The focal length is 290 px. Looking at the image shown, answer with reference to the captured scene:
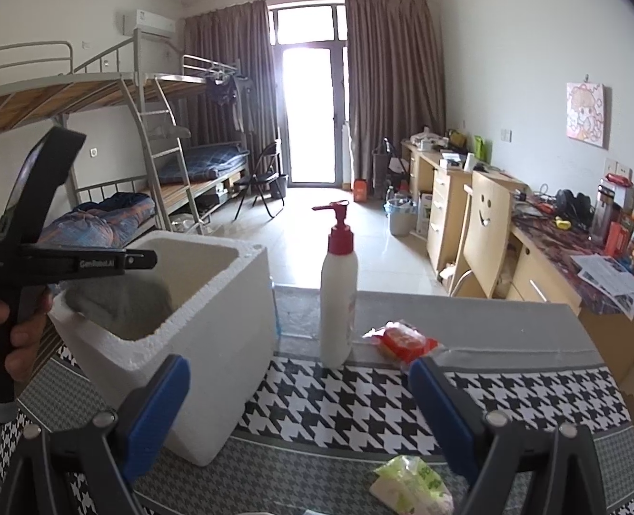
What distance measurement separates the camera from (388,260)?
7.191ft

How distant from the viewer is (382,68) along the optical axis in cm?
296.7

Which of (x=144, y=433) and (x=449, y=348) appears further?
(x=449, y=348)

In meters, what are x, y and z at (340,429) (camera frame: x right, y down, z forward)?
(0.027, 0.180, 0.270)

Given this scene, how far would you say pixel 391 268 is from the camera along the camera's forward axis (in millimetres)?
2099

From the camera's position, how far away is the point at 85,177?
2005mm

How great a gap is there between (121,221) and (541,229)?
6.801 ft

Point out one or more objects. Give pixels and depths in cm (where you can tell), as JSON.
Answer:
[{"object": "grey cloth", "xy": [123, 303]}, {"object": "houndstooth table cover", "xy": [346, 405], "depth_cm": 29.8}, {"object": "box", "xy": [213, 334], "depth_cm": 21.7}]

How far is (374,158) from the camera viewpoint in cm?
309.4

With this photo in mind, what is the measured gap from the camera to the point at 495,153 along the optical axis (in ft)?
6.280

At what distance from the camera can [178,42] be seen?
2.879 m

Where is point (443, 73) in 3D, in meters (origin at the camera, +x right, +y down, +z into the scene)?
(1.595, -2.314, 2.856)

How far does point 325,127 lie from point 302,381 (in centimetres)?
374.5

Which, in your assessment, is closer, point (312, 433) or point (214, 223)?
point (312, 433)

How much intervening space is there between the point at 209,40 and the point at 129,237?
10.487ft

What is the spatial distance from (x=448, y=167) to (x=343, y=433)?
67.64 inches

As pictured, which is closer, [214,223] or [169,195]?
[169,195]

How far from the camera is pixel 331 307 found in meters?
0.308
